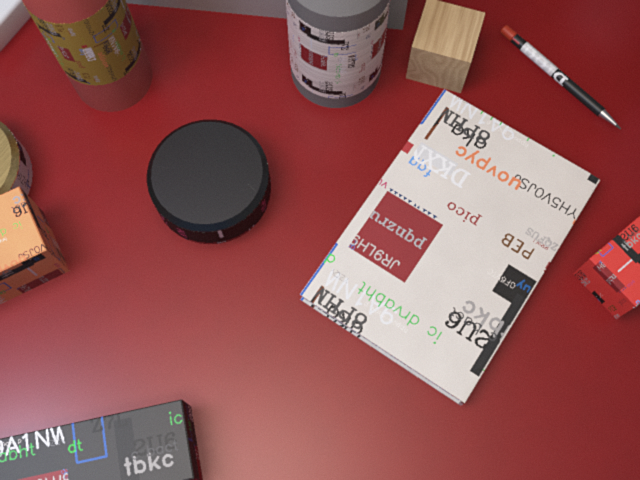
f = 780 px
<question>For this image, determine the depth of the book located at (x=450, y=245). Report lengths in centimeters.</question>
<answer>54.1cm</answer>
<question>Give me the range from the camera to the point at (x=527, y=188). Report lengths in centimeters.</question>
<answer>55.5cm</answer>
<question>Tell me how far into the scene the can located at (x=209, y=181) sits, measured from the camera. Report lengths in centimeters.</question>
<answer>53.6cm</answer>
